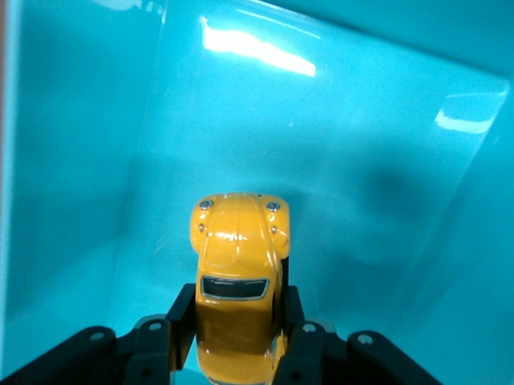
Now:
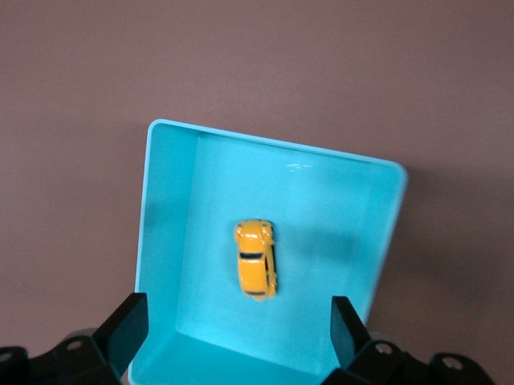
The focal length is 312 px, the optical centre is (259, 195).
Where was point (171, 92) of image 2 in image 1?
out of view
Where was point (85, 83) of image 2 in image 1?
out of view
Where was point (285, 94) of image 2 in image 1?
out of view
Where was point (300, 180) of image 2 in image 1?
[359, 103]
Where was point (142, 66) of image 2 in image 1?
out of view
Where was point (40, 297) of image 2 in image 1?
out of view
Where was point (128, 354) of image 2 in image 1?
on the gripper
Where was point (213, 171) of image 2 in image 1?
[197, 66]
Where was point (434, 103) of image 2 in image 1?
out of view
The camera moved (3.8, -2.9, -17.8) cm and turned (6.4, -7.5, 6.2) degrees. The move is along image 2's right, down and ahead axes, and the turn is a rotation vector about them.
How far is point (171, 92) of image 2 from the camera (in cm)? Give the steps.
Same point in image 1: out of view, so can't triangulate
Depth ≈ 39.2 cm
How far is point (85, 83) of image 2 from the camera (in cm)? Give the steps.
Same point in image 1: out of view, so can't triangulate
Depth ≈ 41.5 cm
